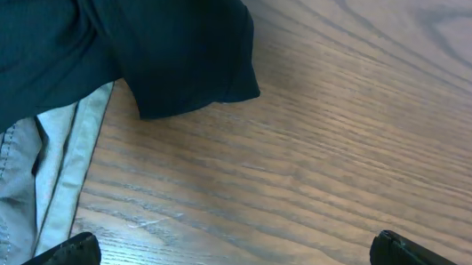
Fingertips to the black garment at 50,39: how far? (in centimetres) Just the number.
16.5
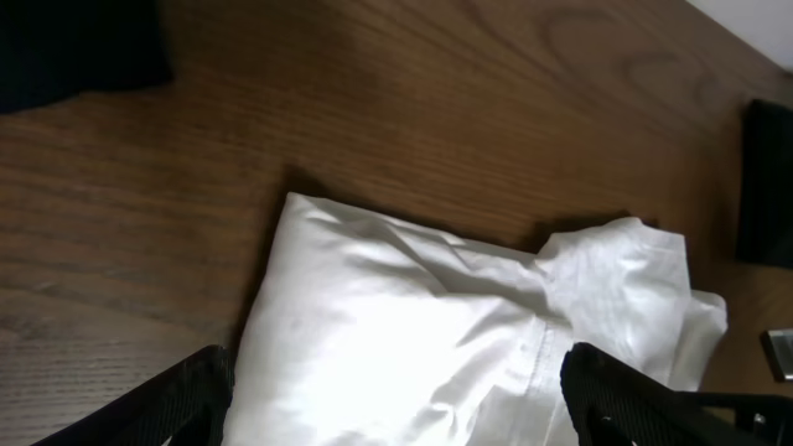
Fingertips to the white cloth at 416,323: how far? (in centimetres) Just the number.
13.0
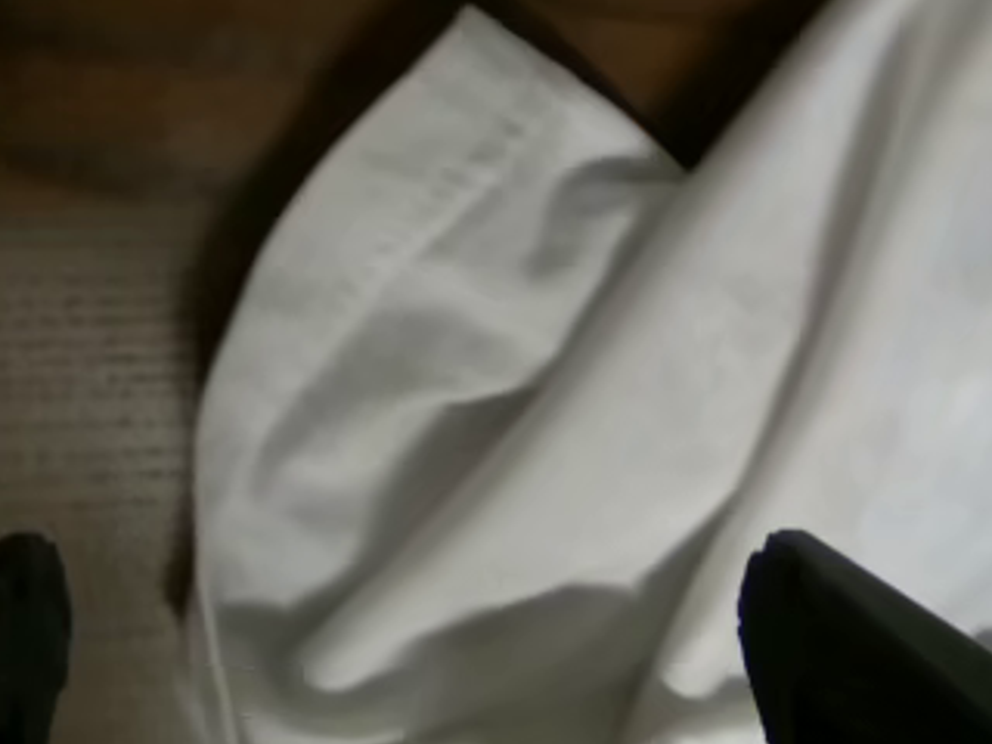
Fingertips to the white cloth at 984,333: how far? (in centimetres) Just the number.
12.0
